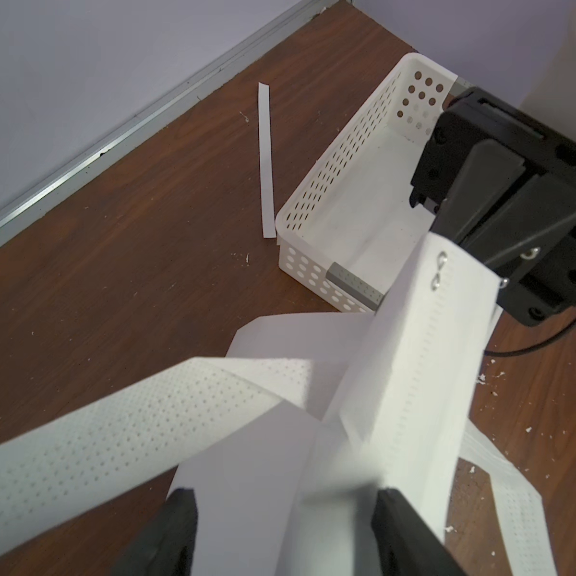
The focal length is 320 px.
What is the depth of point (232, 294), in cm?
35.0
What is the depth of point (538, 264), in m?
0.152
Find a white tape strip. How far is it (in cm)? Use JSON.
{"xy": [267, 207], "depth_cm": 39.1}
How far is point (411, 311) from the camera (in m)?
0.091
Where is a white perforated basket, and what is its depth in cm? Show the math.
Position in the image: (350, 229)
Opposite edges: (308, 288), (451, 73)
Size in the image = √((451 - 308)² + (288 - 73)²) = 258 px
True size ≈ 29.8 cm
Distance from the camera = focal length × true size / size in the image = 320 × 29.8 / 258 = 37.0 cm
